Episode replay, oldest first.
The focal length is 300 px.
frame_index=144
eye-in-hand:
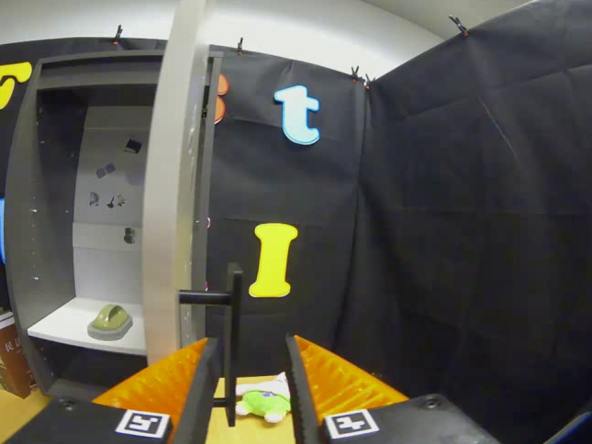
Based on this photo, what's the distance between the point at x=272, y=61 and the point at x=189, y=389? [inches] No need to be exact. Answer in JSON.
{"answer_in": 52}
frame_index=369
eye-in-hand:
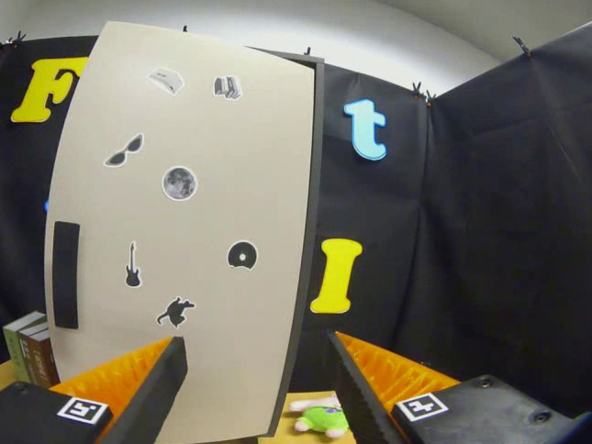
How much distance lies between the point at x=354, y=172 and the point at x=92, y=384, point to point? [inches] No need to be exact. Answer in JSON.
{"answer_in": 47}
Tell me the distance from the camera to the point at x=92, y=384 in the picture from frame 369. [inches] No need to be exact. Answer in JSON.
{"answer_in": 3}
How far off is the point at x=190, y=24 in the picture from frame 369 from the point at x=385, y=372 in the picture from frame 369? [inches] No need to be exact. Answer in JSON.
{"answer_in": 54}
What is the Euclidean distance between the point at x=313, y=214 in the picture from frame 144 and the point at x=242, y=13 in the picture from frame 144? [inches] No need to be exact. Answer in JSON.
{"answer_in": 48}
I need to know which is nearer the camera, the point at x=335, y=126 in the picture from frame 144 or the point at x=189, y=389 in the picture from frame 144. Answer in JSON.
{"answer": "point at x=189, y=389 in the picture from frame 144"}
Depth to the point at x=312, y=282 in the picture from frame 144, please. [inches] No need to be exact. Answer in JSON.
{"answer_in": 47}
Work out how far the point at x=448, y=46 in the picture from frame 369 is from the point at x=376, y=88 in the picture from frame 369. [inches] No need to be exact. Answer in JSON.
{"answer_in": 53}
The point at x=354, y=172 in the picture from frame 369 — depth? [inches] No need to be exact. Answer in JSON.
{"answer_in": 47}
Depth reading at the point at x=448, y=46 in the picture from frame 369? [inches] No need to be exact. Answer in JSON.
{"answer_in": 69}
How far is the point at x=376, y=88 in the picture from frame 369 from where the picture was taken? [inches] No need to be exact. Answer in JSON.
{"answer_in": 49}
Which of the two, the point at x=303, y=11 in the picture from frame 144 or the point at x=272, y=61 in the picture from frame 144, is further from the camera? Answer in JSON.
{"answer": "point at x=303, y=11 in the picture from frame 144"}
